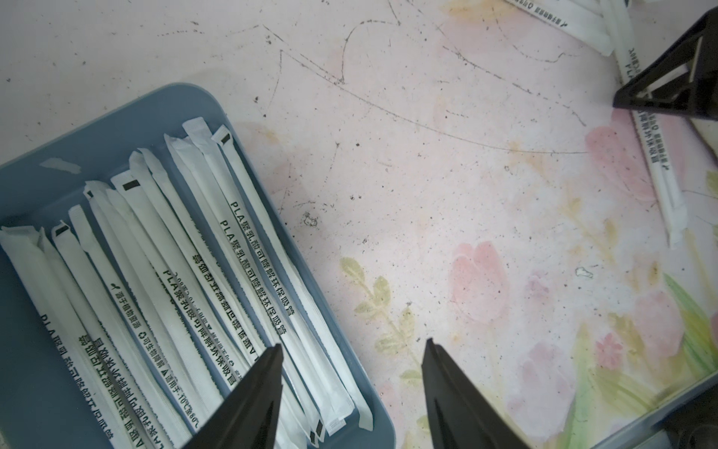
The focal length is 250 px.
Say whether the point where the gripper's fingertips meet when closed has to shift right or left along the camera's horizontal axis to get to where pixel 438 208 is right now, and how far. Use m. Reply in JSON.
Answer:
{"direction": "right", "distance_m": 0.070}

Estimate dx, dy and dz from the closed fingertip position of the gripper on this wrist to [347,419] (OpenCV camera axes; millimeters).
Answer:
(-6, 92, 97)

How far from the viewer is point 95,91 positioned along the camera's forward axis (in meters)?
0.190

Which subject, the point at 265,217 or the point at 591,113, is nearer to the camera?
the point at 265,217

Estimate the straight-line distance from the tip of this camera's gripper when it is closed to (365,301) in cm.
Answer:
10.7

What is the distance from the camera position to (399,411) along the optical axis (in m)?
0.200

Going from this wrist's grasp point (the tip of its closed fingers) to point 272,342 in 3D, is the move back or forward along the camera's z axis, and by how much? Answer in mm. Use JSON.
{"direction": "forward", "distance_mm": 88}

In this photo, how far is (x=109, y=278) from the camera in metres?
0.174

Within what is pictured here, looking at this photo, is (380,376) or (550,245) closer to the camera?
(380,376)

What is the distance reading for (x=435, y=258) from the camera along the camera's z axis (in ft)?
0.686

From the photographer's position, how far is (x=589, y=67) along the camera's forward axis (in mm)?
230

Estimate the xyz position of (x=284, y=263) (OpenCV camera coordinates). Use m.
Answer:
(-0.054, 0.031, 0.190)

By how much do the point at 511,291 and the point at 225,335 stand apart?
0.232 metres

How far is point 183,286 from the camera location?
0.177 m

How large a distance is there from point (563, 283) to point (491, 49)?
0.203 metres

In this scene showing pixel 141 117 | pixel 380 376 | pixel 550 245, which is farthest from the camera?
pixel 550 245

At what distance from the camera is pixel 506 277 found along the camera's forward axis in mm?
215

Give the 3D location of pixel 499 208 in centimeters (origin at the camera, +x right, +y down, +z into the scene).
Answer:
(12.4, -0.9, 21.6)

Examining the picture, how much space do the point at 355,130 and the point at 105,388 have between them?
0.799ft

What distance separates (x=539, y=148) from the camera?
22.2 cm

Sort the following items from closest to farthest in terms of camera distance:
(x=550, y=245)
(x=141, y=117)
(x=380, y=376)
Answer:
(x=141, y=117) → (x=380, y=376) → (x=550, y=245)

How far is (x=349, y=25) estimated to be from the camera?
21.2 centimetres

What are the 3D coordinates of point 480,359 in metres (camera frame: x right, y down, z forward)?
(0.105, 0.109, 0.209)

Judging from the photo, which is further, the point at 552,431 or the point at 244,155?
the point at 552,431

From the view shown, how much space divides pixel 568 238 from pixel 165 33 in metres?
0.372

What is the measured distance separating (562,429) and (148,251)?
0.357 m

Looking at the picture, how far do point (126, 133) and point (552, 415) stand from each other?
15.19 inches
